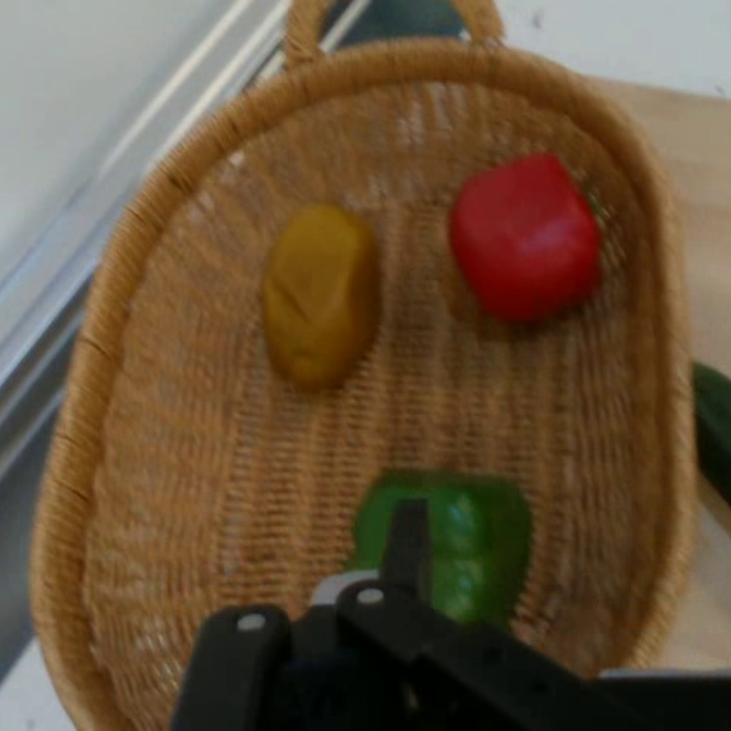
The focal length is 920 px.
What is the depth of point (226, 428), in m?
0.450
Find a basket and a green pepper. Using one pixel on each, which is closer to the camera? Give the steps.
Basket: pixel (125, 504), depth ~ 41.7 cm
Green pepper: pixel (466, 526), depth ~ 33.2 cm
Compare the depths: 33.2 < 41.7
Answer: green pepper
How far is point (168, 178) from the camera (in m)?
0.449
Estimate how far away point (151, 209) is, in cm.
44.4
